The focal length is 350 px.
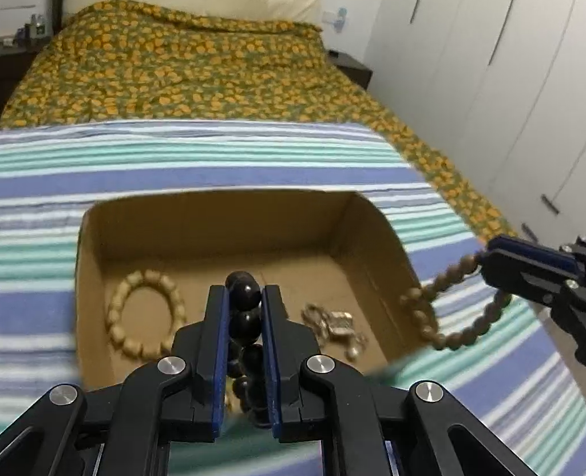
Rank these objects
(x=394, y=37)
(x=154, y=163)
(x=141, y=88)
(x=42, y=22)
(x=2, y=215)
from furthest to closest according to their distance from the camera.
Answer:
(x=394, y=37), (x=42, y=22), (x=141, y=88), (x=154, y=163), (x=2, y=215)

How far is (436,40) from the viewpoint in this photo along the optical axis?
79.12 inches

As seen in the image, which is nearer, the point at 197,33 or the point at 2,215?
the point at 2,215

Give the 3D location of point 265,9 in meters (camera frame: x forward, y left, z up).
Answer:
(1.892, 0.132, 1.434)

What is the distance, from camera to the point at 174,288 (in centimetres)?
32.8

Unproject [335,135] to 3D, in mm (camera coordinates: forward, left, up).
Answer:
(684, -87, 201)

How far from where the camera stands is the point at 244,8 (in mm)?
1827

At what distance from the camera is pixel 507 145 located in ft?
5.704

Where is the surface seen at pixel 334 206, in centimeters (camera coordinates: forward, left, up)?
(39.9, -4.7, 3.5)

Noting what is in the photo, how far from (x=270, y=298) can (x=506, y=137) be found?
7.016 feet

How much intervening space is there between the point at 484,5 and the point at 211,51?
1.715 m

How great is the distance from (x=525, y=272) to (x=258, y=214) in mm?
269

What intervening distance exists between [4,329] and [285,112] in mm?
1333

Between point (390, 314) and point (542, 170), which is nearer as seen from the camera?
point (390, 314)

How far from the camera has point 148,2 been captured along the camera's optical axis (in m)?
1.552

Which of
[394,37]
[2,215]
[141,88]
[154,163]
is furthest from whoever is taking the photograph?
[394,37]

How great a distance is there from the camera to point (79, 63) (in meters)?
1.283

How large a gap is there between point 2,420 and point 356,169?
2.033ft

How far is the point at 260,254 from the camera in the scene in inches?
15.94

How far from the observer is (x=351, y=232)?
0.419 meters

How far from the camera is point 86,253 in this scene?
0.257 metres

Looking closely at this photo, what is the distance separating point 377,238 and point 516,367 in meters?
0.281

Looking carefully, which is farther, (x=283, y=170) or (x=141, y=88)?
(x=141, y=88)
